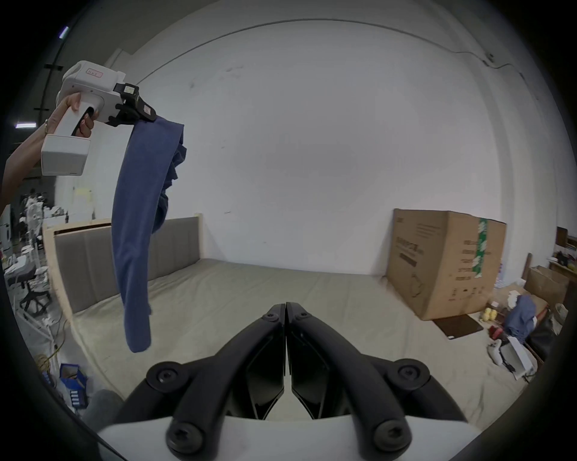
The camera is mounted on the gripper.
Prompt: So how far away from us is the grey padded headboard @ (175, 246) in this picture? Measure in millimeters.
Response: Relative to the camera, the grey padded headboard @ (175, 246) sits at a depth of 1035 millimeters.

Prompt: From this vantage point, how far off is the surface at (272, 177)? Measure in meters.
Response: Measured from the camera, the surface at (272, 177) is 1.203 meters away.

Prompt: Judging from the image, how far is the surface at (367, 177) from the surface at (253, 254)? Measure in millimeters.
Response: A string stretched from the surface at (367, 177) to the surface at (253, 254) would measure 1021 millimeters.

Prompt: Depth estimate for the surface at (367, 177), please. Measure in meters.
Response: From the viewpoint of this photo, the surface at (367, 177) is 1.074 meters away.

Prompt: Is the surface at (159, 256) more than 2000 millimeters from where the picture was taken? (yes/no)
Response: No

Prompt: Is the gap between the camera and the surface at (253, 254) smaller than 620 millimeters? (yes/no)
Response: No

